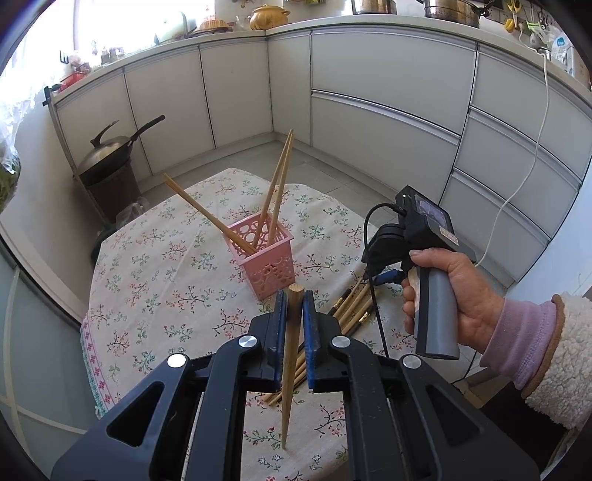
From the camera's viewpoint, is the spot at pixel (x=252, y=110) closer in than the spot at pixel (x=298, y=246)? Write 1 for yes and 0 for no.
0
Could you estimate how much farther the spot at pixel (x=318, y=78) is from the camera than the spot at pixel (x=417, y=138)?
0.205 m
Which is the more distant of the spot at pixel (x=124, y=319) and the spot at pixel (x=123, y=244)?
the spot at pixel (x=123, y=244)
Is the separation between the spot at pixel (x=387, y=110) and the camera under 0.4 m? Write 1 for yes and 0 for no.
0
